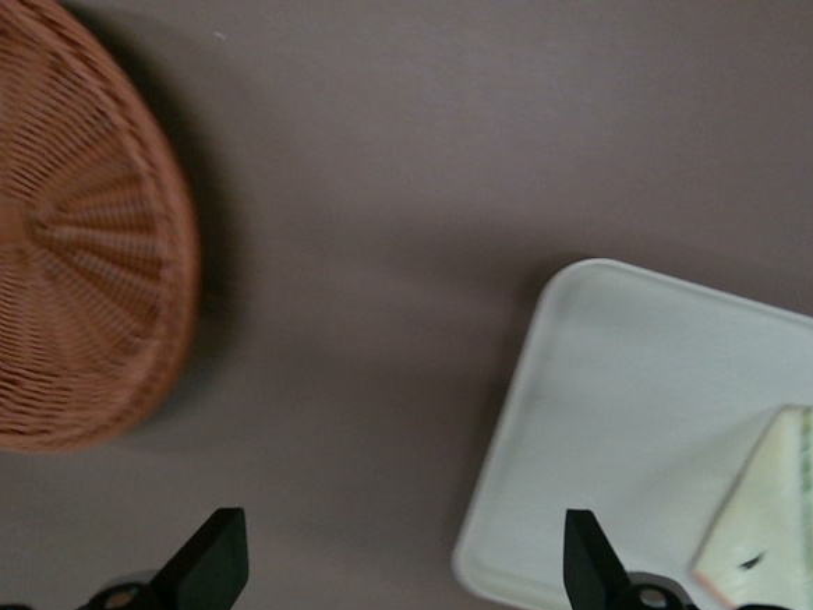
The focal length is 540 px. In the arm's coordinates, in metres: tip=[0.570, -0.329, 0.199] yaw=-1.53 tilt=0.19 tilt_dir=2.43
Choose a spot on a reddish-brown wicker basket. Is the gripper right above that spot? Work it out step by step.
Reddish-brown wicker basket: pixel (85, 264)
Where the gripper would land: (469, 330)
Gap right in the image ≈ -0.251 m
Gap up in the image ≈ 0.044 m
Image right, in the arm's axes = (cos(yaw), sin(yaw)) = (cos(-1.53), sin(-1.53)) = (0.041, -0.999)
Image up, in the arm's axes = (-sin(yaw), cos(yaw)) = (0.999, 0.041)
Move = gap right * image right + gap up * image up = -0.251 * (0.041, -0.999) + 0.044 * (0.999, 0.041) = (0.034, 0.253) m
Target = tip + move = (0.570, -0.329) + (0.034, 0.253) = (0.604, -0.076) m
Length of the move = sqrt(0.034^2 + 0.253^2) = 0.255 m
Lined up (within 0.02 m)? 0.255 >= 0.02, so no
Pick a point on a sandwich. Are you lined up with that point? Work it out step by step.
Sandwich: pixel (795, 517)
Where the gripper would land: (469, 330)
Gap right in the image ≈ 0.224 m
Gap up in the image ≈ -0.127 m
Image right, in the arm's axes = (cos(yaw), sin(yaw)) = (cos(-1.53), sin(-1.53)) = (0.041, -0.999)
Image up, in the arm's axes = (-sin(yaw), cos(yaw)) = (0.999, 0.041)
Move = gap right * image right + gap up * image up = 0.224 * (0.041, -0.999) + (-0.127) * (0.999, 0.041) = (-0.118, -0.229) m
Target = tip + move = (0.570, -0.329) + (-0.118, -0.229) = (0.452, -0.558) m
Length of the move = sqrt((-0.118)^2 + (-0.229)^2) = 0.258 m
Lined up (within 0.02 m)? 0.258 >= 0.02, so no
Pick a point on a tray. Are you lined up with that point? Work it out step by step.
Tray: pixel (628, 405)
Where the gripper would land: (469, 330)
Gap right in the image ≈ 0.105 m
Gap up in the image ≈ -0.048 m
Image right, in the arm's axes = (cos(yaw), sin(yaw)) = (cos(-1.53), sin(-1.53)) = (0.041, -0.999)
Image up, in the arm's axes = (-sin(yaw), cos(yaw)) = (0.999, 0.041)
Move = gap right * image right + gap up * image up = 0.105 * (0.041, -0.999) + (-0.048) * (0.999, 0.041) = (-0.044, -0.107) m
Target = tip + move = (0.570, -0.329) + (-0.044, -0.107) = (0.526, -0.436) m
Length of the move = sqrt((-0.044)^2 + (-0.107)^2) = 0.116 m
Lined up (within 0.02 m)? 0.116 >= 0.02, so no
